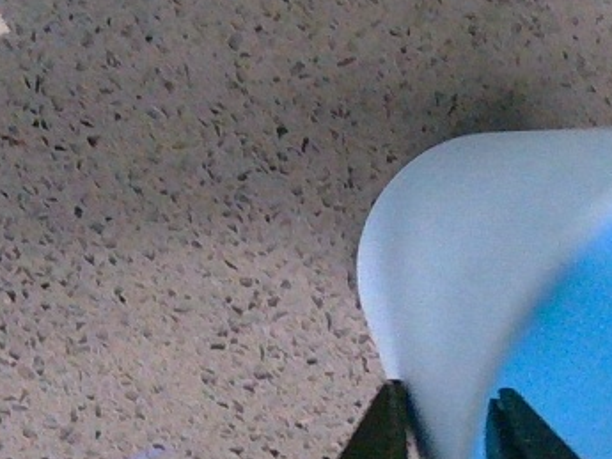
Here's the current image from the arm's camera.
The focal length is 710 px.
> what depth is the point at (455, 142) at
About 16.0 cm.
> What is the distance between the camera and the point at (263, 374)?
About 16.5 cm.
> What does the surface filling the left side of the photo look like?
It is a greyish-beige surface covered in small dark speckles.
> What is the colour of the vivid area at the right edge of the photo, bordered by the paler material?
Bright blue
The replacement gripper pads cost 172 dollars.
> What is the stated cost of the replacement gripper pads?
172 dollars
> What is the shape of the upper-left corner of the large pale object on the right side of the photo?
Rounded
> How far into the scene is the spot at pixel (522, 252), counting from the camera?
About 8.2 cm.
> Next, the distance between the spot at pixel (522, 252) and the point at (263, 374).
About 9.6 cm.
